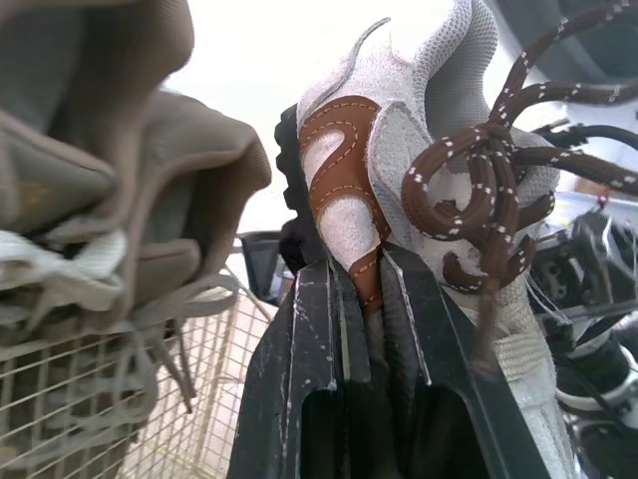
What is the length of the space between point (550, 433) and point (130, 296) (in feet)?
0.530

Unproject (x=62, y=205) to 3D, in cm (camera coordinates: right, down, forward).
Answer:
(-9.1, -1.2, 13.6)

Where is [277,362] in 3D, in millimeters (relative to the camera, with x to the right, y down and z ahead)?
(-7, 19, 61)

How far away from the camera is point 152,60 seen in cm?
13.8

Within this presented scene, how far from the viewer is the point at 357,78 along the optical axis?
10.3 centimetres

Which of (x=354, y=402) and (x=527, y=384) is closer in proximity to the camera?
(x=354, y=402)

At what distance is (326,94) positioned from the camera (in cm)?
10.7

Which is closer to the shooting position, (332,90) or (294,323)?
(294,323)

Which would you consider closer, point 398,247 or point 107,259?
point 398,247

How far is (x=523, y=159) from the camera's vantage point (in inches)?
3.48

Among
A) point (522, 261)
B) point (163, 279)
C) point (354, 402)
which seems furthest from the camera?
point (163, 279)

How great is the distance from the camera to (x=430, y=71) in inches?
3.96

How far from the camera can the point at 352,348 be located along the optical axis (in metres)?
0.064

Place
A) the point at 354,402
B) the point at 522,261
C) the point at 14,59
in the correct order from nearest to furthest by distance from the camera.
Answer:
the point at 354,402 < the point at 522,261 < the point at 14,59

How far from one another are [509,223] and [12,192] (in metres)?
0.140

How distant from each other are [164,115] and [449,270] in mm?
153

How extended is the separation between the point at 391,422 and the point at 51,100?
0.152m

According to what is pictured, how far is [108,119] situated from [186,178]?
5.9 cm

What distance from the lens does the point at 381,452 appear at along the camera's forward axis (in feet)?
0.207

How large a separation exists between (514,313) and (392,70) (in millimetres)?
67

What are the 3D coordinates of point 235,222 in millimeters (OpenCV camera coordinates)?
(-50, -10, 227)

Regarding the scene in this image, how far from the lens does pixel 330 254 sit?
0.087 m

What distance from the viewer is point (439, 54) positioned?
0.333ft
